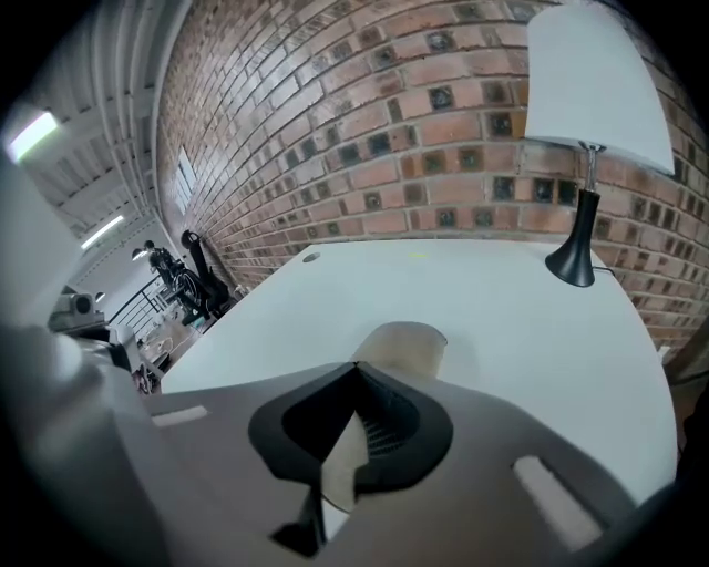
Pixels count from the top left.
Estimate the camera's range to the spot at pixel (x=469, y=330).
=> about 17.8 centimetres
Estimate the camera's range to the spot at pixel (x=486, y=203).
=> about 26.9 centimetres
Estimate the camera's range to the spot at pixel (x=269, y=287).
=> about 41.7 centimetres
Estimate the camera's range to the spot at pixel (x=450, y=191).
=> about 29.4 centimetres
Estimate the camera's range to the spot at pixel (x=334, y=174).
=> about 39.2 centimetres
